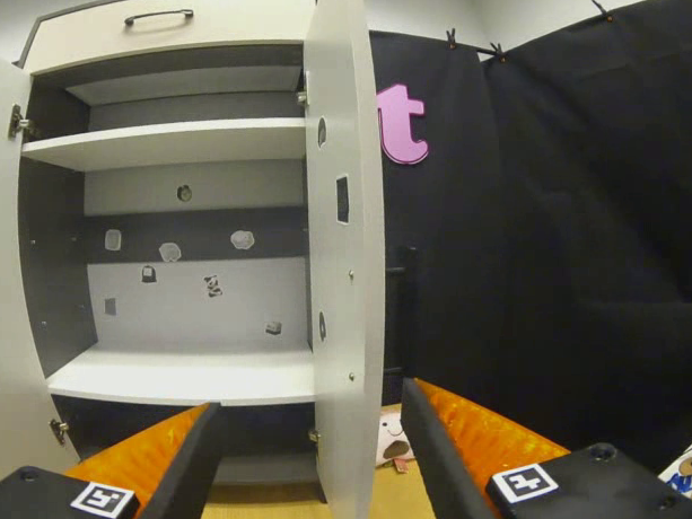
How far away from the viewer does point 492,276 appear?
42.54 inches

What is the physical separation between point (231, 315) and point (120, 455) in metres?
0.673

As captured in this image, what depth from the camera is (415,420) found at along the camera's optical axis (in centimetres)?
12.8

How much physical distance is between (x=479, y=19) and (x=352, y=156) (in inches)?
57.10

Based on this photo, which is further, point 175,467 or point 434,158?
point 434,158

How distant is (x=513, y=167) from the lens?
3.484ft

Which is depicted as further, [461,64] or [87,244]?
[461,64]

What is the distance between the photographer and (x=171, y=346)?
67.8 cm

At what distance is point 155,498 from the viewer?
66mm

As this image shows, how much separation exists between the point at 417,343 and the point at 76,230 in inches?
37.13

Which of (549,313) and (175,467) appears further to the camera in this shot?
(549,313)

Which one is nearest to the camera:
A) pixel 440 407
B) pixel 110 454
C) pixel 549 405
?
pixel 110 454

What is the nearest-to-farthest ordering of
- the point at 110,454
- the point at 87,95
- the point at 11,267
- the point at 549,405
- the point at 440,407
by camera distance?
the point at 110,454, the point at 440,407, the point at 11,267, the point at 87,95, the point at 549,405

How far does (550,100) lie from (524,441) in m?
1.203

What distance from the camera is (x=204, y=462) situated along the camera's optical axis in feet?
0.344

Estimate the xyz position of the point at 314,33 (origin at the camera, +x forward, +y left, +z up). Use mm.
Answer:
(351, 29, 305)

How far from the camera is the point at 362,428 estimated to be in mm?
263

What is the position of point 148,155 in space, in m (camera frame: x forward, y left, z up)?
(0.541, 0.343, 0.209)

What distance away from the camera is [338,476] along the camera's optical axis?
1.190ft

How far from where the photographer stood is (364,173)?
23.4 centimetres

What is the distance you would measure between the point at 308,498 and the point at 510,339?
0.844 meters

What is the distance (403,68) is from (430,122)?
0.690 feet

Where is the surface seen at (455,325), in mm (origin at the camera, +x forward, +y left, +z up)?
(1057, -339, -229)
